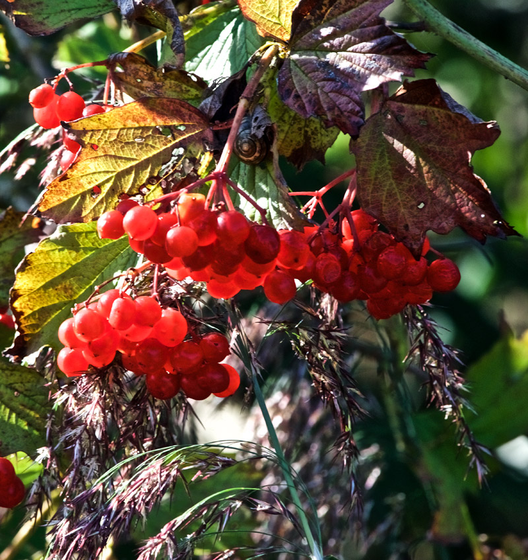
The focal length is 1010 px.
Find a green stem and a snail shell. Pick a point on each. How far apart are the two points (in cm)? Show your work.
Green stem: pixel (286, 469), depth ≈ 26.5 cm
Snail shell: pixel (250, 144), depth ≈ 26.3 cm
Gap across the image ≈ 8.6 cm
Depth gap = 26.5 − 26.3 = 0.2 cm
Straight-line distance = √(gap across the image² + depth gap²) = √(8.6² + 0.2²) = 8.6 cm
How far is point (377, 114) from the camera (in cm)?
26.8
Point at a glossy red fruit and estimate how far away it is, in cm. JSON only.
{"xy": [262, 244], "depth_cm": 23.9}
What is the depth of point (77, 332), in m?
0.246
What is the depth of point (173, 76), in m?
0.278
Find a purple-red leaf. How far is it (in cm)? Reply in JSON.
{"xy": [426, 167], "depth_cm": 26.7}
